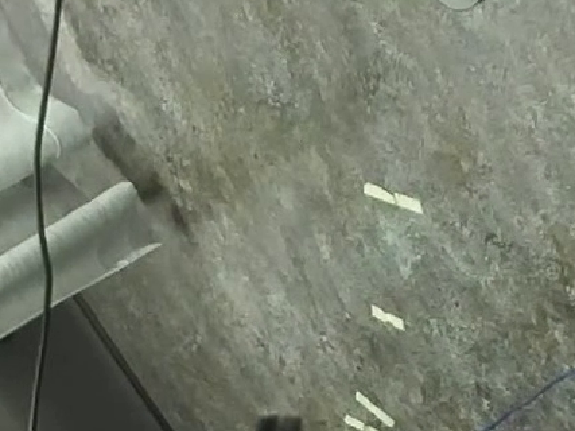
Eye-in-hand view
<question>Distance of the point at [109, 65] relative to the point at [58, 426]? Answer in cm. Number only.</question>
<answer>121.9</answer>
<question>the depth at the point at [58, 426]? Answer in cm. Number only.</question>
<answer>299.4</answer>
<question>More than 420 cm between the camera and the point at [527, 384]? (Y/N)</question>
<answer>N.</answer>
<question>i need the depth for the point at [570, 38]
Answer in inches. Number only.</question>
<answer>62.7</answer>
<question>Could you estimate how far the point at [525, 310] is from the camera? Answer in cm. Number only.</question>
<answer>187.9</answer>
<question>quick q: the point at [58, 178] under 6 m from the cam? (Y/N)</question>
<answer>Y.</answer>
